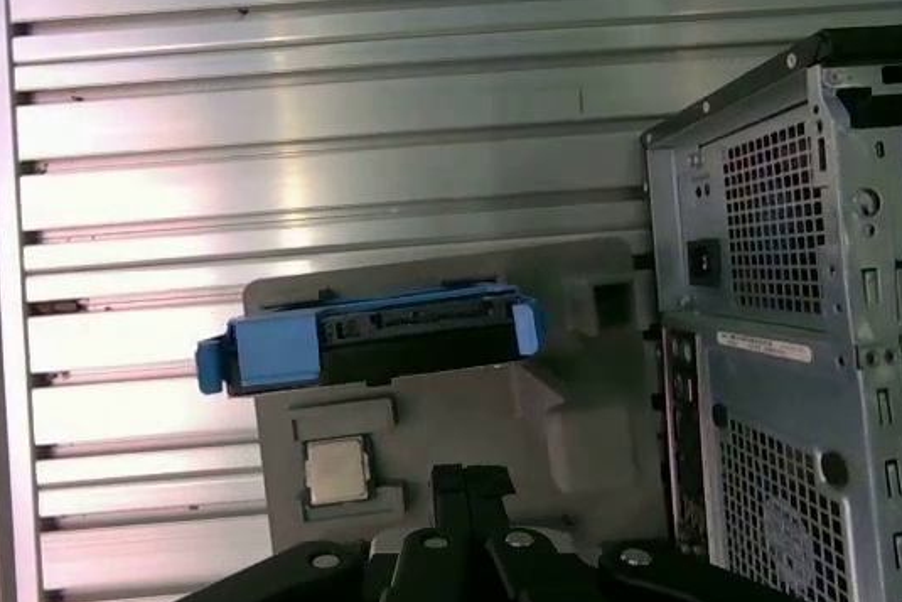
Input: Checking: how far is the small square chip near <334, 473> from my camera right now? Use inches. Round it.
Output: Somewhere near 14in.
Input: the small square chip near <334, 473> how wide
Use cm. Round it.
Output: 3cm or so.
